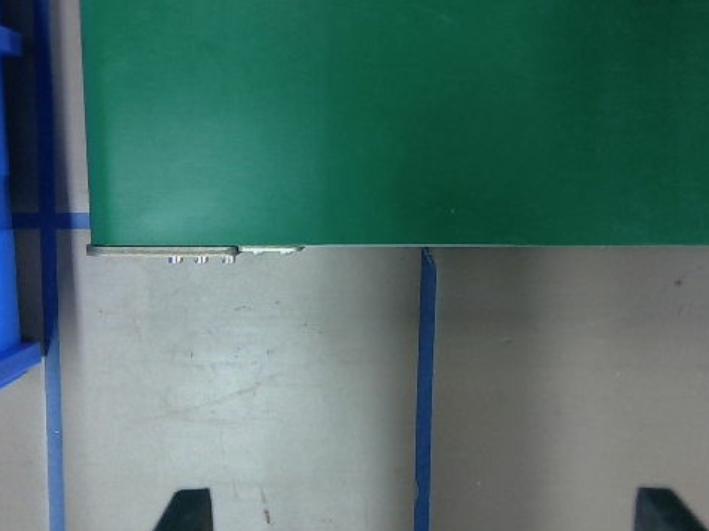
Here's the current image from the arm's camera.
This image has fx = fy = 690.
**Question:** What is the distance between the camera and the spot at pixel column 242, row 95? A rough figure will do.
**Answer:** Roughly 36 centimetres.

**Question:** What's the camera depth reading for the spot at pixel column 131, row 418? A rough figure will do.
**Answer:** Roughly 45 centimetres.

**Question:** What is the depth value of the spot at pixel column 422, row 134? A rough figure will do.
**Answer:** Roughly 36 centimetres.

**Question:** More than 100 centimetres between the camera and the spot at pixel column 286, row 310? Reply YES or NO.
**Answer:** NO.

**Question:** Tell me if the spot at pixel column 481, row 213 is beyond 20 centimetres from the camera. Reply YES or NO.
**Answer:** YES.

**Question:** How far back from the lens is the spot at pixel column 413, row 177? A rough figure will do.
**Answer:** Roughly 36 centimetres.

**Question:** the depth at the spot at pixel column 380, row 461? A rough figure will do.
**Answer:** Roughly 46 centimetres.

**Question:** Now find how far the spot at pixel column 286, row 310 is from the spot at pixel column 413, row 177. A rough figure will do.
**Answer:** Roughly 13 centimetres.

